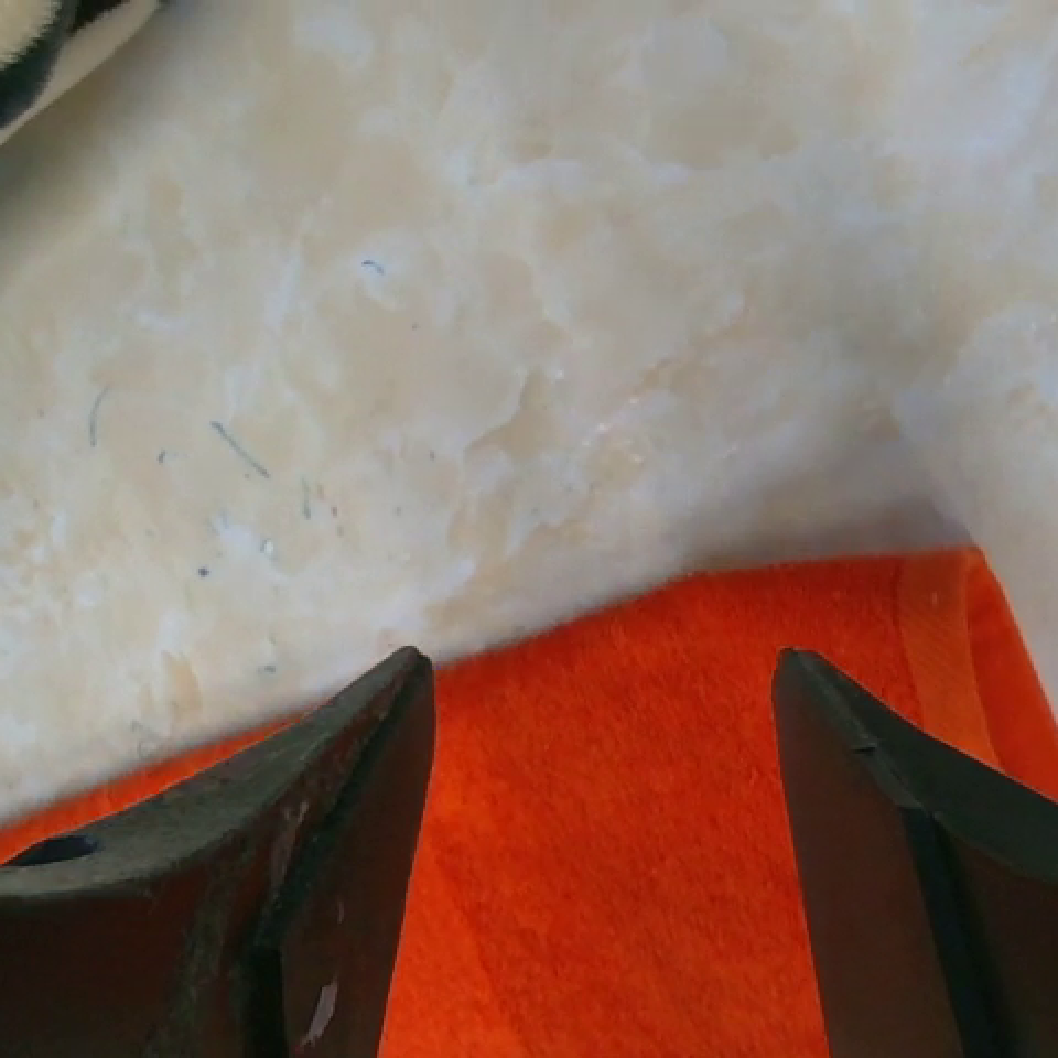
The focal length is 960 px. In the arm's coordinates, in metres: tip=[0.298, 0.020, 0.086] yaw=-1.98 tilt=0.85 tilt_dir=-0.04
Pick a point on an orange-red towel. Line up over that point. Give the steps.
Orange-red towel: pixel (605, 942)
Spot straight below the gripper: (727, 606)
Error right in the picture: about -0.033 m
Error up in the picture: about -0.088 m
Picture right, in the arm's axes = (cos(yaw), sin(yaw)) = (cos(-1.98), sin(-1.98)) = (-0.398, -0.917)
Picture up, in the arm's axes = (-sin(yaw), cos(yaw)) = (0.917, -0.398)
Move = error right * picture right + error up * picture up = -0.033 * (-0.398, -0.917) + (-0.088) * (0.917, -0.398) = (-0.068, 0.065) m
New position = tip + move = (0.298, 0.020) + (-0.068, 0.065) = (0.230, 0.085) m
Length of the move = sqrt((-0.068)^2 + 0.065^2) = 0.094 m
Lined up before the move (within 0.02 m)? 0.094 >= 0.02, so no
